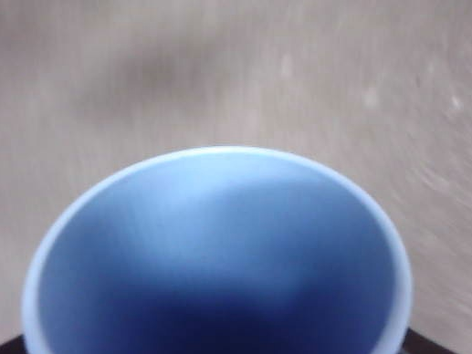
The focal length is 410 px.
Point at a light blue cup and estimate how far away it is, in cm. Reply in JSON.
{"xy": [210, 275], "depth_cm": 12.7}
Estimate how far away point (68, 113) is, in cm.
25.8
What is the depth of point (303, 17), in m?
0.349
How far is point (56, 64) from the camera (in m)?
0.269
